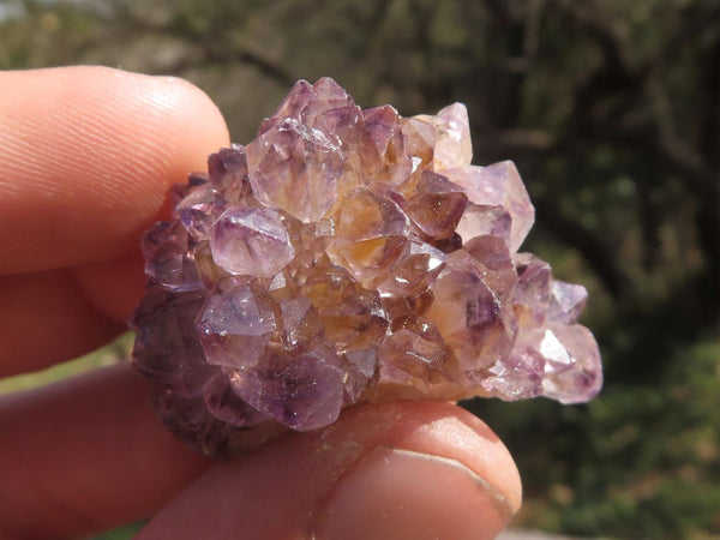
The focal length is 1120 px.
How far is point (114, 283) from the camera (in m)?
0.120
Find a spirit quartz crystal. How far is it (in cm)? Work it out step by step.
Position in the image: (349, 276)
Edge pixels: (148, 287), (580, 287)
Apparent size = 580 - 148 = 432 px
Real size ≈ 3.6 cm
Distance = focal length * real size / apparent size = 1120 * 3.6 / 432 = 9.3 cm
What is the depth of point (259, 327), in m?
0.088
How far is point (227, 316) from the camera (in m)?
0.088
